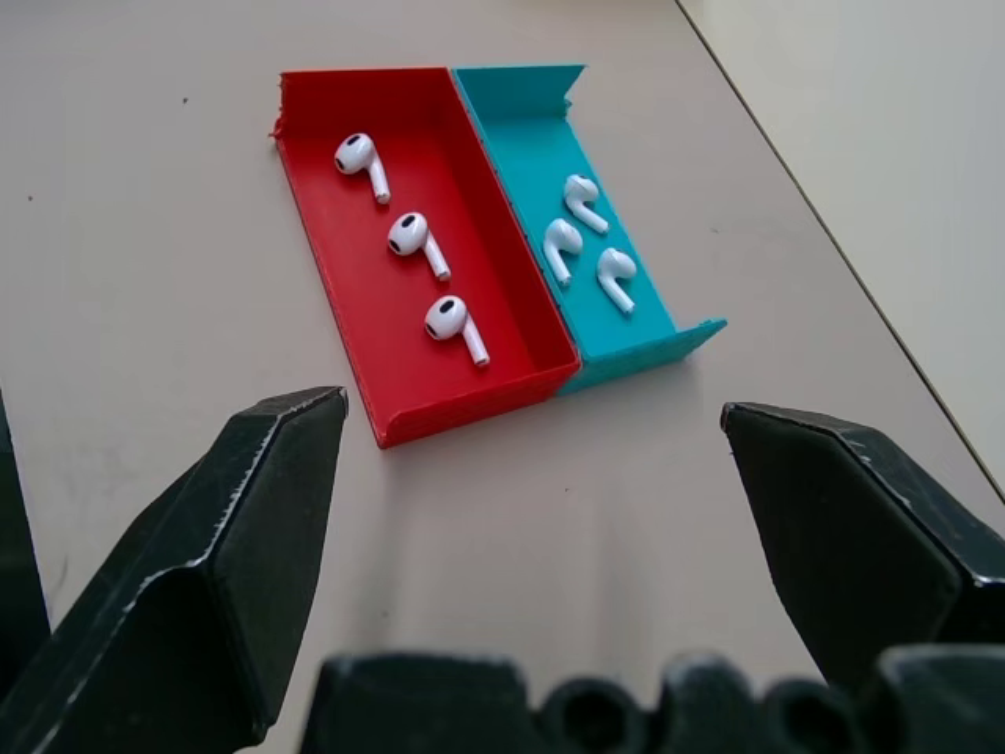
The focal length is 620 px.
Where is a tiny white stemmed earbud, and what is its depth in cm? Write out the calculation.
Location: (581, 189)
Edges: (575, 175), (592, 229)
Apparent span = √((592 − 575)² + (229 − 175)²) = 57 px
Real span ≈ 2.6 cm
Depth = focal length × real span ÷ apparent span = 620 × 2.6 ÷ 57 = 28.3 cm
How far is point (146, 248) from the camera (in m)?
0.23
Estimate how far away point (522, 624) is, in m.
0.21
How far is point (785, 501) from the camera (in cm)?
8.5
